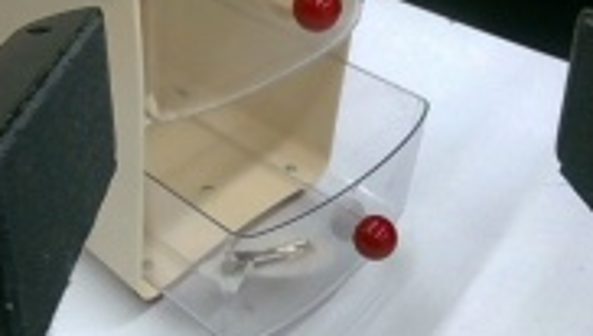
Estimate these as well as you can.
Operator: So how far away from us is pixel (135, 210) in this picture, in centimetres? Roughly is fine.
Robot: 27 centimetres
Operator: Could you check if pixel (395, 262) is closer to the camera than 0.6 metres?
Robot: yes
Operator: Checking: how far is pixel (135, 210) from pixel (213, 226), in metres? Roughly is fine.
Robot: 0.04 metres
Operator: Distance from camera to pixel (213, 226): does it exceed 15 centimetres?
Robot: yes
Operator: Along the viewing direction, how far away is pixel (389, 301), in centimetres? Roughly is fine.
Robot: 33 centimetres
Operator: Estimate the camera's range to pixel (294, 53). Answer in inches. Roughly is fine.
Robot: 10 inches
